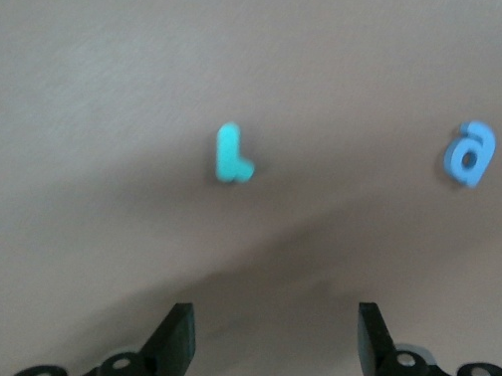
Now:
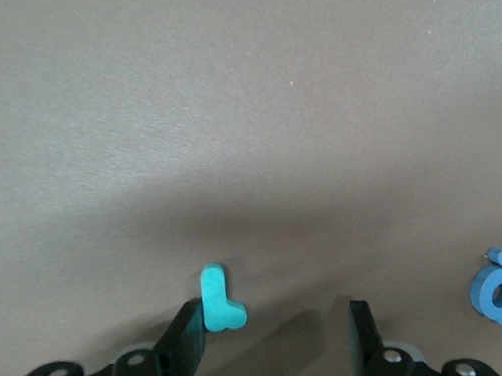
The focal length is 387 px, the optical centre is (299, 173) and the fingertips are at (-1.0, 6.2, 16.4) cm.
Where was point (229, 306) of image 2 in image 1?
[240, 159]
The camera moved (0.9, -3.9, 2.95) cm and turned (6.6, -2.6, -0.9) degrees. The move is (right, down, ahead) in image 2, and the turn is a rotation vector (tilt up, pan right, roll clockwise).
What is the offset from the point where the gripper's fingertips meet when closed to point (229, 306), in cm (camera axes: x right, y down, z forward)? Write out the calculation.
Same point in image 1: (240, 159)
Lens distortion: small
Without the rotation = (240, 159) rotated by (-6.6, 2.6, 0.9) degrees = (258, 203)
Parallax in y = 203 - 306 = -103 px
Pixels from centre = 203 - 173 = 30 px
Depth = (focal length * move down - pixels from centre * move ahead) / parallax = (387 * (-3.9) - 30 * 2.95) / (-103) = (-1509.3 - 88.5) / (-103) = -1597.8 / (-103) = 15.5 cm
Right of the camera = (x - centre x) * depth / focal length = (229 - 299) * 15.5 / 387 = -2.8 cm
Down from the camera = (y - centre y) * depth / focal length = (306 - 173) * 15.5 / 387 = 5.3 cm
From the fingertips = (right, down, depth) - fingertips = (-2.8, 5.3, 15.5) - (-1.0, 6.2, 16.4) = (-1.8, -0.9, -0.9) cm
Between the fingers? yes
